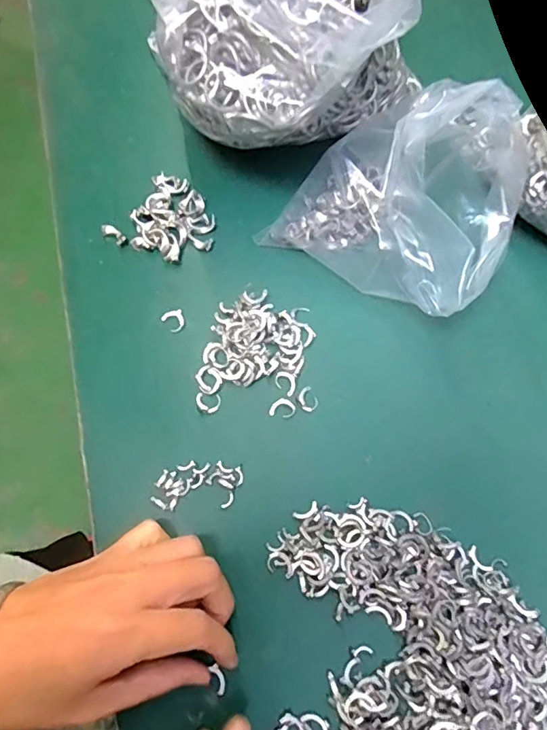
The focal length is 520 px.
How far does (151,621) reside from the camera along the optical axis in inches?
8.75

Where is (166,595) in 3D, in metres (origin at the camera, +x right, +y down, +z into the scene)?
(-0.048, 0.103, 0.236)

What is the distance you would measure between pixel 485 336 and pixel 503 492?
90 millimetres

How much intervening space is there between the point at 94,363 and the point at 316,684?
215 millimetres

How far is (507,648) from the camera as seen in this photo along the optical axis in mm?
254

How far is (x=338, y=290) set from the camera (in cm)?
32.3

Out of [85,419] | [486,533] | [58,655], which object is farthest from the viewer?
[85,419]

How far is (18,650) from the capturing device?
0.212 metres

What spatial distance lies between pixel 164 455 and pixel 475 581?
6.95 inches

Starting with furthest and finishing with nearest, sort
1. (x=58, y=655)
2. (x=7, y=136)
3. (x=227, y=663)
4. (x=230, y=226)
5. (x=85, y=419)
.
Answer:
(x=7, y=136)
(x=230, y=226)
(x=85, y=419)
(x=227, y=663)
(x=58, y=655)

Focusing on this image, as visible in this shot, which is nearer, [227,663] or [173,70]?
[227,663]

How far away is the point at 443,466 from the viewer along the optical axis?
0.953ft

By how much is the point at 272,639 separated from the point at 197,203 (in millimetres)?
262

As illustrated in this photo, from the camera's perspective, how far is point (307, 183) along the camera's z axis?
1.061 ft

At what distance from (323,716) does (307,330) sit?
20.0 cm

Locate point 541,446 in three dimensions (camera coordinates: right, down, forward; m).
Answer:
(0.148, 0.045, 0.290)

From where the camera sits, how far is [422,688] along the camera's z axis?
9.78 inches

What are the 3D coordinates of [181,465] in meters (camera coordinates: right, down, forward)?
(-0.052, 0.056, 0.293)

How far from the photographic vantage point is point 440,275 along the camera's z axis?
27.4 cm

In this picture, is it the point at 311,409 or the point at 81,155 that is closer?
the point at 311,409

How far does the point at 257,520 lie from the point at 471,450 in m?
0.125

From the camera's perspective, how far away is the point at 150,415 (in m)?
0.305
